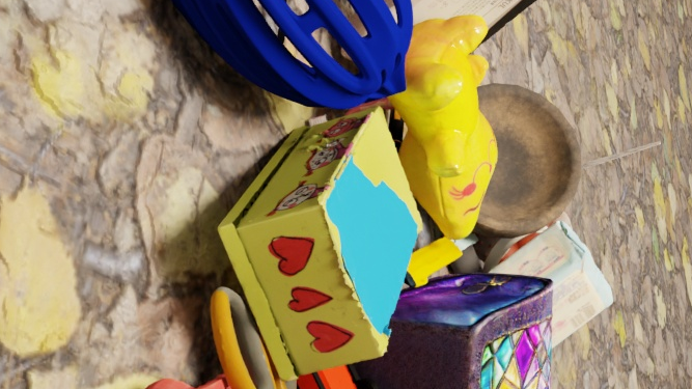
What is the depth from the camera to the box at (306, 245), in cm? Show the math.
Edges: (292, 132), (374, 359)
Physical span parallel to the image plane ≈ 17.8 cm
Span in the image = √((374 − 292)² + (359 − 132)²) = 241 px
Focal length ≈ 950 px
Depth = focal length × physical span / span in the image = 950 × 17.8 / 241 = 70.2 cm
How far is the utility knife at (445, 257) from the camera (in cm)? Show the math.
Edges: (405, 284), (472, 235)
Physical span parallel to the image plane ≈ 7.9 cm
Span in the image = √((472 − 405)² + (284 − 235)²) = 83 px
Depth = focal length × physical span / span in the image = 950 × 7.9 / 83 = 90.4 cm
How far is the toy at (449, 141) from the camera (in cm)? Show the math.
Edges: (433, 18), (453, 240)
Physical span parallel to the image plane ≈ 19.6 cm
Span in the image = √((453 − 433)² + (240 − 18)²) = 223 px
Depth = focal length × physical span / span in the image = 950 × 19.6 / 223 = 83.5 cm
